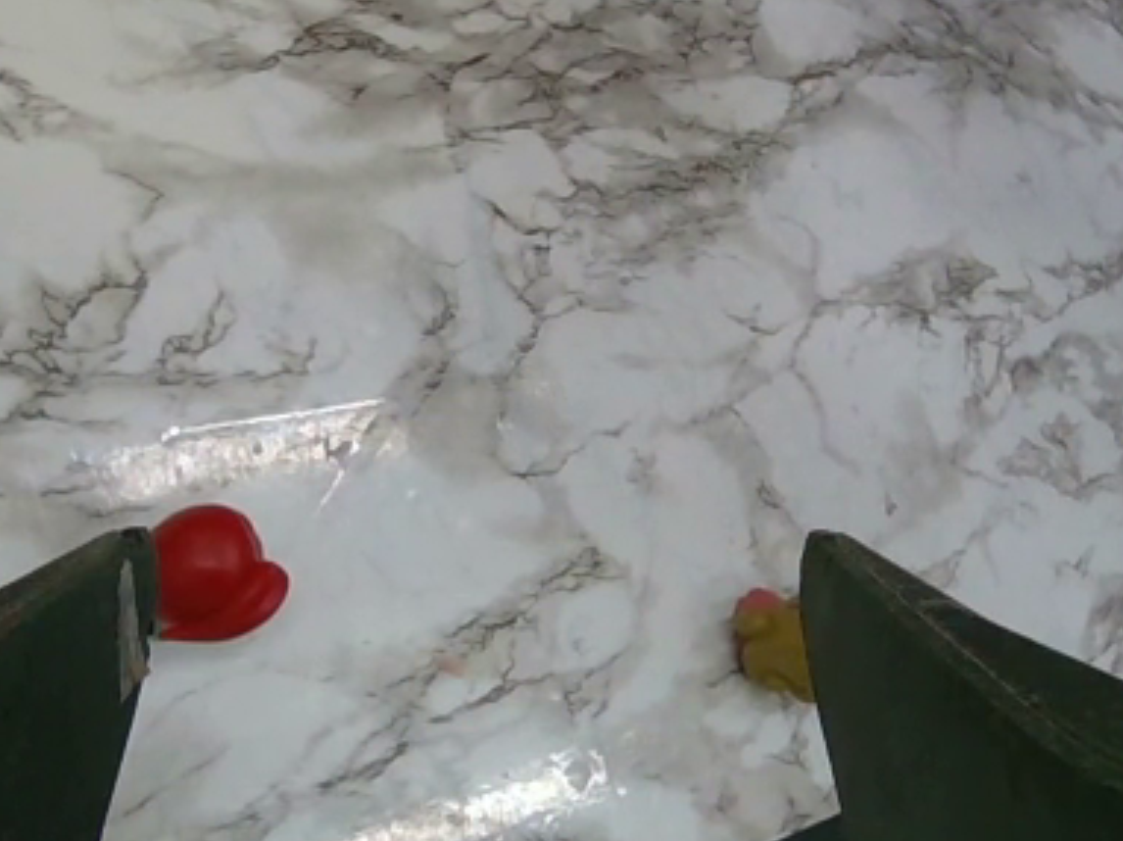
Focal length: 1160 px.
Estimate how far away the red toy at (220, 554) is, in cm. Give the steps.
Physical size ~ 3.4 cm
Edges: (219, 503), (224, 638)
Size in the image = sqrt((224 - 219)**2 + (638 - 503)**2) = 135 px
Depth = focal length * physical size / size in the image = 1160 * 3.4 / 135 = 29.2 cm
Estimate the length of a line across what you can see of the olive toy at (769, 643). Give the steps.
Physical size ~ 4.1 cm
Edges: (761, 588), (777, 692)
Size in the image = sqrt((777 - 761)**2 + (692 - 588)**2) = 105 px
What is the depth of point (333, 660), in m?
0.347
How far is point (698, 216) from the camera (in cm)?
46.8
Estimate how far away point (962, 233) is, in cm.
55.9
